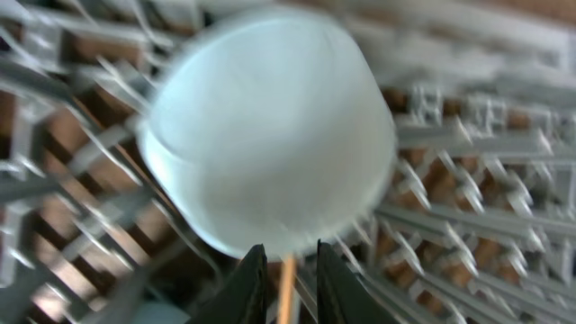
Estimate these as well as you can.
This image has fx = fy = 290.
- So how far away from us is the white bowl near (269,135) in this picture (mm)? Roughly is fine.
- 117 millimetres
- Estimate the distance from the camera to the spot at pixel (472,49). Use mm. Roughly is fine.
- 167 millimetres
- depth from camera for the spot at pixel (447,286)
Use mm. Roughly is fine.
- 213 millimetres
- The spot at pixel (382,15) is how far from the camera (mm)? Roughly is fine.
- 146 millimetres
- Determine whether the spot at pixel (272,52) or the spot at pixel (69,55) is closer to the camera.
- The spot at pixel (272,52)
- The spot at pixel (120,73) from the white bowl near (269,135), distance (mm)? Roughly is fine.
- 121 millimetres
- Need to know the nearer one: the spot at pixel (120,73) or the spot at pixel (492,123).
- The spot at pixel (120,73)
